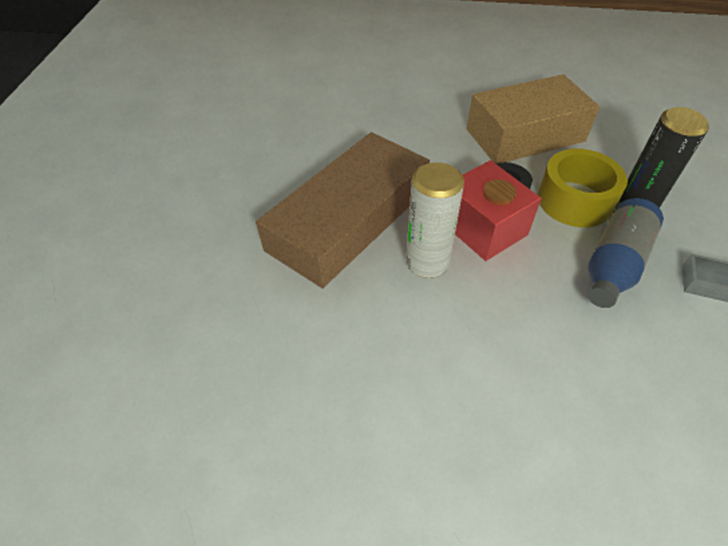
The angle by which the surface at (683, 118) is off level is 0 degrees.
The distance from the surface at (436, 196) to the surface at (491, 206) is 11.6 centimeters.
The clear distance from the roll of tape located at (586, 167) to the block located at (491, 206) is 4.9 centimeters.
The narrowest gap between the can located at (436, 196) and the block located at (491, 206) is 3.3 centimeters.
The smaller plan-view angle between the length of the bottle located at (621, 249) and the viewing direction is 35 degrees.
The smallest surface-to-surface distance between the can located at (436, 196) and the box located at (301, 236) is 4.8 centimeters.
